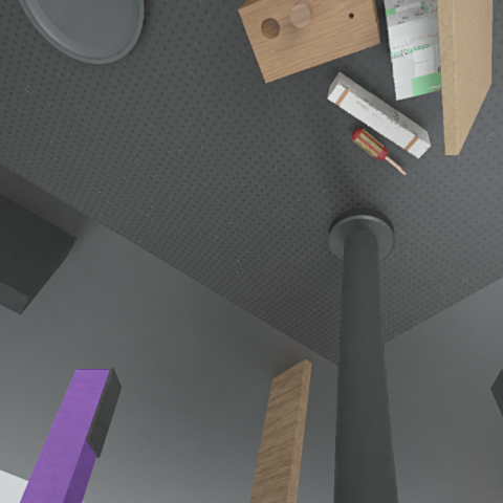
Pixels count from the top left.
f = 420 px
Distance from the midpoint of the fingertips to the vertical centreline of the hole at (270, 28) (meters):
0.07 m
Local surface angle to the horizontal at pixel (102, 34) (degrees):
0 degrees
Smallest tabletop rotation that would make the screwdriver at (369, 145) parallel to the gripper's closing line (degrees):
36 degrees
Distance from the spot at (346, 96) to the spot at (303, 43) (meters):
0.08 m
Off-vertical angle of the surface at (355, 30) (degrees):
90 degrees
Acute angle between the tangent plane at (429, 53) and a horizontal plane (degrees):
0 degrees
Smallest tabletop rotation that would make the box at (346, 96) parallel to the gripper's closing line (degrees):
30 degrees
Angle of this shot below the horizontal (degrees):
47 degrees
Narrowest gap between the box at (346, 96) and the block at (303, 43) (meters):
0.04 m
